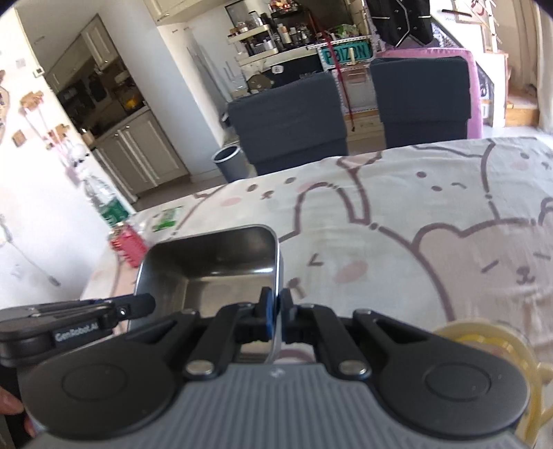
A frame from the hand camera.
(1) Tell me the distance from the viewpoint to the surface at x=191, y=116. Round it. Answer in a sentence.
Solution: The distance from the camera to the surface at x=191, y=116 is 191 centimeters.
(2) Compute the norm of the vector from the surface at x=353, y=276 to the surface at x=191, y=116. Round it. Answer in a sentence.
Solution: Measured point to point, the surface at x=353, y=276 and the surface at x=191, y=116 are 206 centimeters apart.
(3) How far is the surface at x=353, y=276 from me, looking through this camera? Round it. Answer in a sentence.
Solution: The estimated depth of the surface at x=353, y=276 from the camera is 33 centimeters.
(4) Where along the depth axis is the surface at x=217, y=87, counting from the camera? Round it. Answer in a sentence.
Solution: From the viewpoint of this photo, the surface at x=217, y=87 is 210 centimeters away.
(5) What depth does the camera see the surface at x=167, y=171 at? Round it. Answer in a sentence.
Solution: The surface at x=167, y=171 lies at roughly 242 centimeters from the camera.
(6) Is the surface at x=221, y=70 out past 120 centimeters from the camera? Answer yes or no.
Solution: yes
